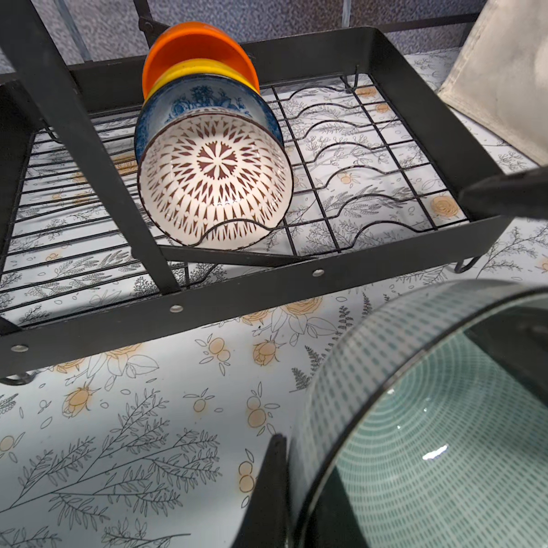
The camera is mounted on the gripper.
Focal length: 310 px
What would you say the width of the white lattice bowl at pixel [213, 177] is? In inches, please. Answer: 4.2 inches
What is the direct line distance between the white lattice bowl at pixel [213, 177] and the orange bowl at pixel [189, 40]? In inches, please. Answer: 4.4 inches
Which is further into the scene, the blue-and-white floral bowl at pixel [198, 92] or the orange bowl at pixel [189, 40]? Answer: the orange bowl
